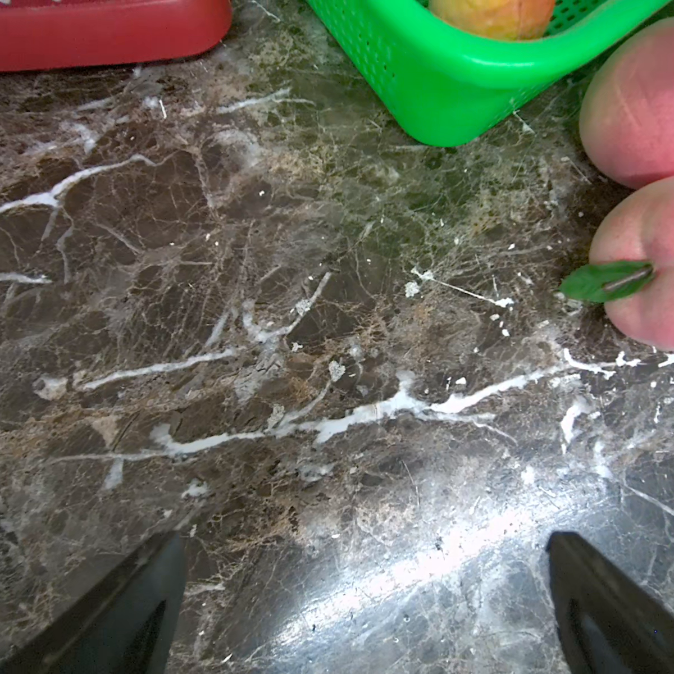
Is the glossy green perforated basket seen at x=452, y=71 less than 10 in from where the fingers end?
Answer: Yes.
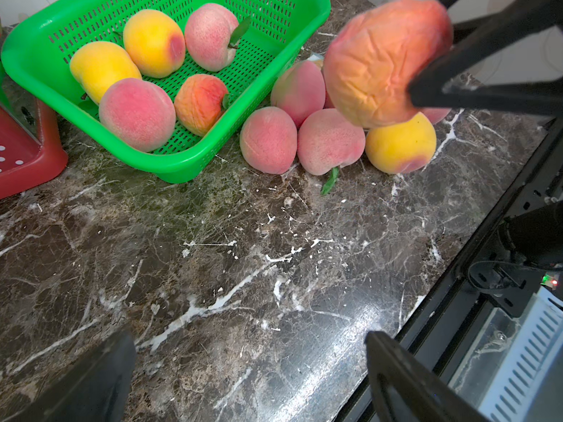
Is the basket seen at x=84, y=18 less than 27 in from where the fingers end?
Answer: Yes.
